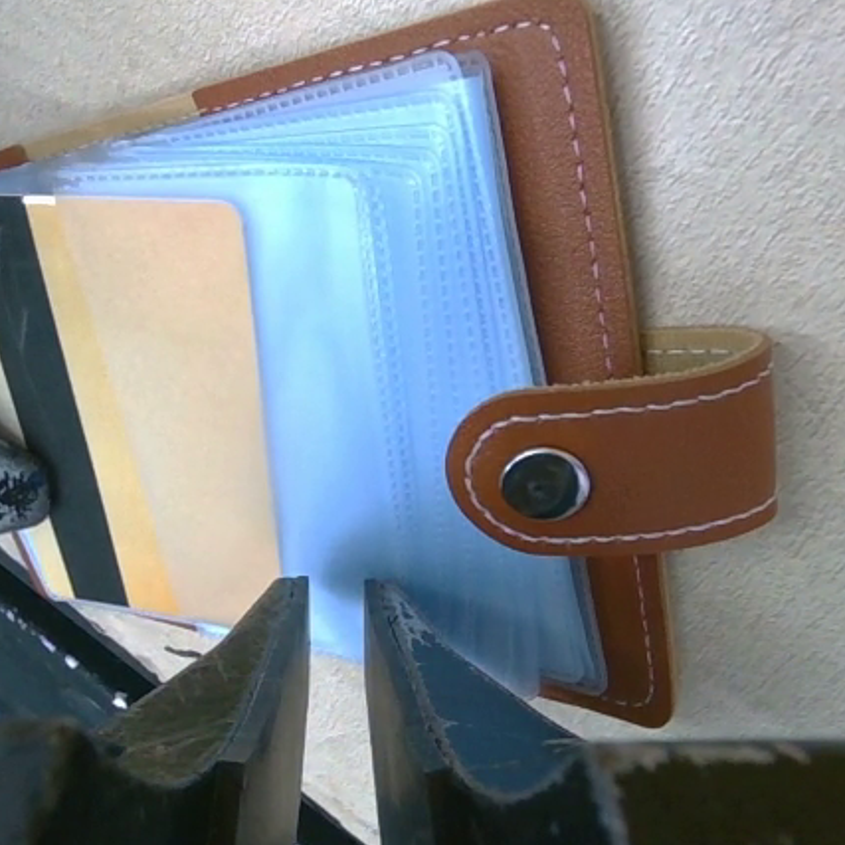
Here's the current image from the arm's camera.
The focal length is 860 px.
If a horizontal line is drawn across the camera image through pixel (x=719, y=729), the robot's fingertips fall above it.
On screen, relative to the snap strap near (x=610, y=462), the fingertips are lower.
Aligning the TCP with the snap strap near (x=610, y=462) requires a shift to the right.
